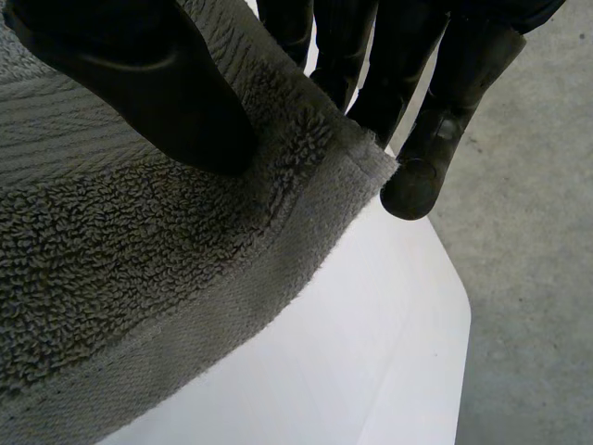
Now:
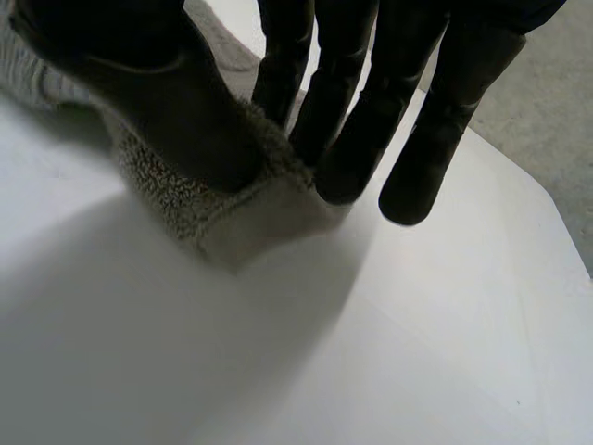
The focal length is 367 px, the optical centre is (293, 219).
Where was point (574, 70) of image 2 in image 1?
[541, 208]
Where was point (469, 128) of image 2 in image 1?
[426, 216]
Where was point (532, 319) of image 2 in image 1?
out of view
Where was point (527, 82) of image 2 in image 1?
[495, 199]
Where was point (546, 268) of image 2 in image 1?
[409, 418]
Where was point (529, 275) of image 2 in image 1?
[382, 431]
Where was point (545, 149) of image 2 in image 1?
[486, 267]
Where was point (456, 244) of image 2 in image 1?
[306, 391]
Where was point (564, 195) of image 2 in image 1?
[485, 315]
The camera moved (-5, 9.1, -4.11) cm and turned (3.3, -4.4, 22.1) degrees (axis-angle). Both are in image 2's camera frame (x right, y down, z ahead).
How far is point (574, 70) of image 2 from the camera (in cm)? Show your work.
In image 1: (541, 208)
Lens distortion: small
With the camera's turn undone = (541, 208) rotated by (-3.3, 4.4, -22.1) degrees = (562, 126)
Parallax in y = 126 - 70 = 56 px
Pixels from centre = 126 - 219 = -93 px
Depth = (focal length * move down - pixels from centre * move ahead) / parallax = (367 * 9.1 - (-93) * (-4.11)) / 56 = (3339.7 - 382.23) / 56 = 2957.47 / 56 = 52.8 cm
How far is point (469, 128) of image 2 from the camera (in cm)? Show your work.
In image 1: (426, 216)
Lens distortion: small
With the camera's turn undone = (426, 216) rotated by (-3.3, 4.4, -22.1) degrees = (450, 180)
Parallax in y = 180 - 128 = 52 px
Pixels from centre = 180 - 219 = -39 px
Depth = (focal length * move down - pixels from centre * move ahead) / parallax = (367 * 9.1 - (-39) * (-4.11)) / 52 = (3339.7 - 160.29) / 52 = 3179.41 / 52 = 61.1 cm
